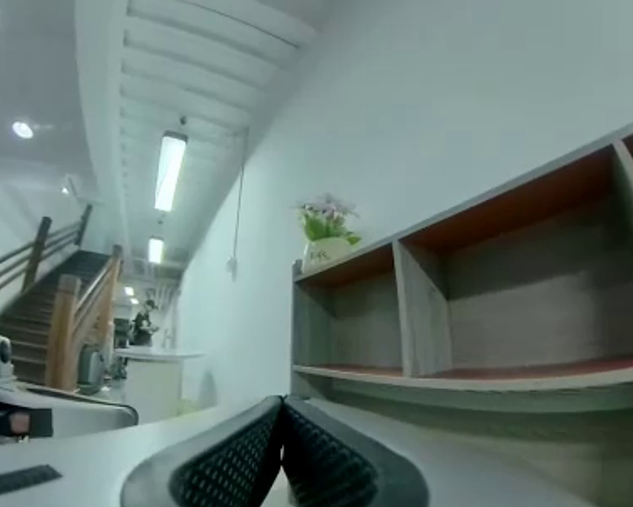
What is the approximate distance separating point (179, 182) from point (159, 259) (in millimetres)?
1471

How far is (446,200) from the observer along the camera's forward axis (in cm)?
47.7

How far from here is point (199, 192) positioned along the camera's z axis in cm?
294.3

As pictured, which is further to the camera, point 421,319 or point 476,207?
point 421,319

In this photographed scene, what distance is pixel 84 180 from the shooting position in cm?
243.3

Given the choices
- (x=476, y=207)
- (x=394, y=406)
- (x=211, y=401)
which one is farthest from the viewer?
(x=211, y=401)

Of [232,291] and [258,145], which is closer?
[232,291]

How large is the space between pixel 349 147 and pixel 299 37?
1.139 metres

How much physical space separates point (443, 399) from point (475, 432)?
3.03 inches

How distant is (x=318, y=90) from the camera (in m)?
1.100

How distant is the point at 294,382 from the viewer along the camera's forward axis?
1.764 feet

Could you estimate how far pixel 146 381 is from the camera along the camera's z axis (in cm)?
111.1

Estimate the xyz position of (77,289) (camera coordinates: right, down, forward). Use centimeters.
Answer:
(-205.6, 28.8, 161.4)

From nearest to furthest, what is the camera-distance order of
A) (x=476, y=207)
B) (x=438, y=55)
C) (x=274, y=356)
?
1. (x=476, y=207)
2. (x=438, y=55)
3. (x=274, y=356)

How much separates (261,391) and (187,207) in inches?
118.22

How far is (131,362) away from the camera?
109.8 centimetres

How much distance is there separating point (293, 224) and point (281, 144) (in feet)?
1.909

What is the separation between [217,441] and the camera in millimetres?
63

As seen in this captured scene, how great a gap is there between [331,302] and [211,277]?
1.725 meters

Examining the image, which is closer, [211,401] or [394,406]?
[394,406]

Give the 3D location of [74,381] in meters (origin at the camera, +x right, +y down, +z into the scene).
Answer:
(-2.478, 1.311, 1.722)

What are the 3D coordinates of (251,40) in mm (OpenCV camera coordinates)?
(-404, -1473, 1420)

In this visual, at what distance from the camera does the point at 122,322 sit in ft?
10.857
